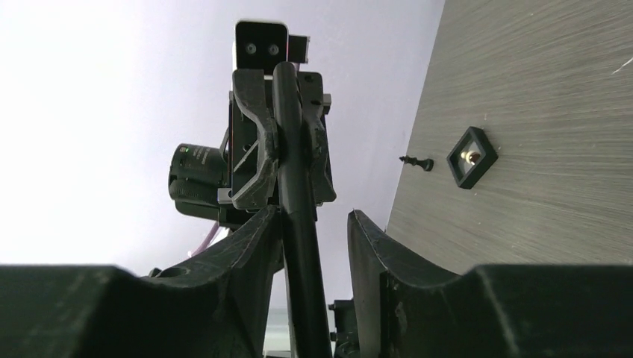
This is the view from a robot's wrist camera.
Estimate the real-world distance between the surface at (536, 89) and the surface at (353, 42).
approximately 44.6 cm
Estimate the real-world distance between the surface at (136, 223) and the surface at (218, 343).
approximately 77.2 cm
Estimate the real-world distance between the surface at (263, 35) and the surface at (366, 160).
approximately 56.1 cm
depth of the surface at (136, 223) relative to the surface at (263, 35), how much more
approximately 47.3 cm
Work out whether the surface at (218, 343) or the surface at (353, 42) is the more distant one.
the surface at (353, 42)
Given the surface at (366, 160) and the surface at (496, 126), return the one closer to the camera.
the surface at (496, 126)
In this picture, how far from the camera is the surface at (536, 89)?
approximately 40.2 cm
